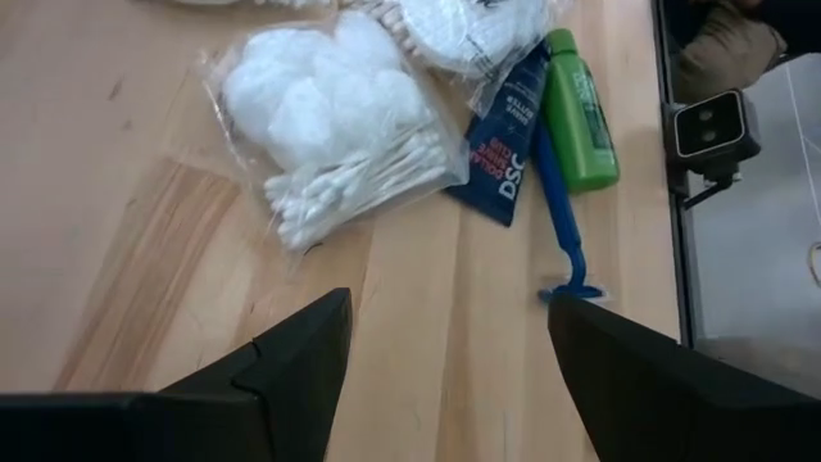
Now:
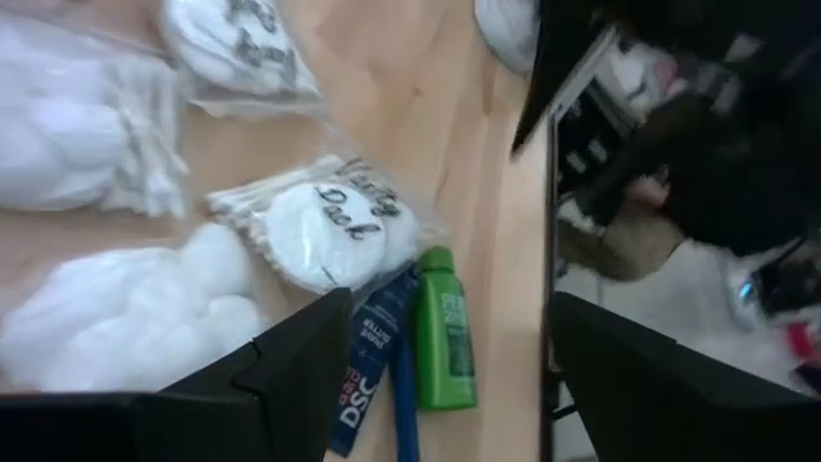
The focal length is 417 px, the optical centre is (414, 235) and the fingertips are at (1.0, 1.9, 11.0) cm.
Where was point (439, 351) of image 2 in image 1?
[578, 127]
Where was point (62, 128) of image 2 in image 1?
out of view
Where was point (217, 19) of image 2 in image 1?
out of view
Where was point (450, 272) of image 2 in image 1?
[575, 54]
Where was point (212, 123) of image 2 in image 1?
out of view
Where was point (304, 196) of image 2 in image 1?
out of view
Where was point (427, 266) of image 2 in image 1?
[550, 51]
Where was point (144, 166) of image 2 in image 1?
out of view
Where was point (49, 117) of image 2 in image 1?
out of view
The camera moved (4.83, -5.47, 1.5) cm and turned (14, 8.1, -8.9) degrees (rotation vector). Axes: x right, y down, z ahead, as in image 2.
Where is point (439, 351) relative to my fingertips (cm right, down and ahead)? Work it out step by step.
Match in image 1: (578, 127)
Lens distortion: small
Without the rotation = (578, 127) rotated by (-14, -8.1, 8.9) degrees = (516, 254)
Disparity in y = 254 - 351 = -97 px
Pixels from centre = 254 - 235 = 19 px
Depth = (focal length * move down - pixels from centre * move ahead) / disparity = (417 * (-5.47) - 19 * 1.5) / (-97) = (-2280.99 - 28.5) / (-97) = -2309.49 / (-97) = 23.8 cm
Right of the camera = (x - centre x) * depth / focal length = (439 - 414) * 23.8 / 417 = 1.4 cm
Down from the camera = (y - centre y) * depth / focal length = (351 - 235) * 23.8 / 417 = 6.6 cm
From the fingertips = (right, down, depth) - fingertips = (1.4, 6.6, 23.8) - (1.0, 1.9, 11.0) = (0.4, 4.7, 12.8) cm
Would the fingertips close on that exact spot? no
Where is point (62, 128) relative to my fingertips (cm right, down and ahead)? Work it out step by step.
Match in image 1: out of view, so can't triangulate
Estimated depth ~ 14.9 cm
Right of the camera ~ -12.8 cm
Down from the camera ~ -3.9 cm
From the fingertips = (right, down, depth) - fingertips = (-12.8, -3.9, 14.9) - (1.0, 1.9, 11.0) = (-13.8, -5.8, 3.9) cm
Would the fingertips close on that exact spot? no
